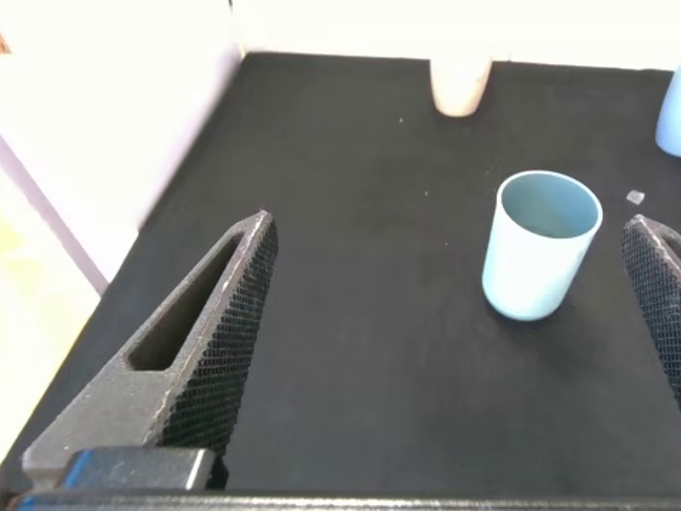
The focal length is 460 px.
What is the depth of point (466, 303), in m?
0.376
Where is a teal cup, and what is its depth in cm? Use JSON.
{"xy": [538, 243], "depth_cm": 29.4}
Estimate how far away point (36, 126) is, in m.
0.329
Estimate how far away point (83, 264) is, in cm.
37.8
